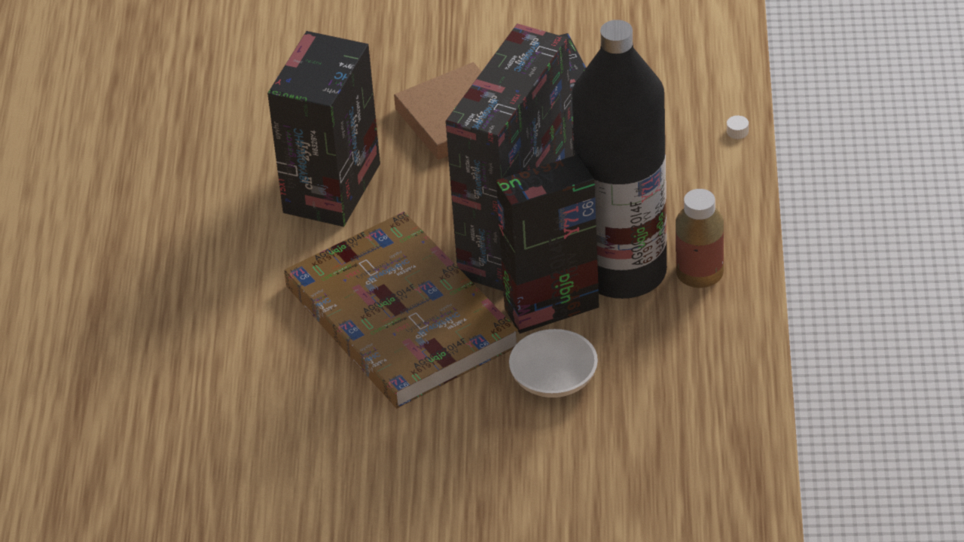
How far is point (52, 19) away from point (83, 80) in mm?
114

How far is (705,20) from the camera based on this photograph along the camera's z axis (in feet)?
11.463

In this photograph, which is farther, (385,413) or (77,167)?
(77,167)

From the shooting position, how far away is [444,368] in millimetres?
3118

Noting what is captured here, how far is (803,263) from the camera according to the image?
4566mm

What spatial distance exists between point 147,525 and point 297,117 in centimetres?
45.0

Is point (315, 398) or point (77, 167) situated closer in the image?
point (315, 398)

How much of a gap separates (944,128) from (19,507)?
2085mm

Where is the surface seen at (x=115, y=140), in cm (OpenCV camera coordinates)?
(-38.6, -13.8, 340.4)

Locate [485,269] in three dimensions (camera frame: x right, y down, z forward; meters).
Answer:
(0.003, -0.002, 3.204)

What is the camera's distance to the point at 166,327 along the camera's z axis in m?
3.203

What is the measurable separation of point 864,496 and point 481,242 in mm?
1227

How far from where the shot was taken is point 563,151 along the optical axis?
127.65 inches

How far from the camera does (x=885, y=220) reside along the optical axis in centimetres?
461.8

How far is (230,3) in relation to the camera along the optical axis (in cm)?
355.5

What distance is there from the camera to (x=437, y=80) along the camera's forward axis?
3.412 meters
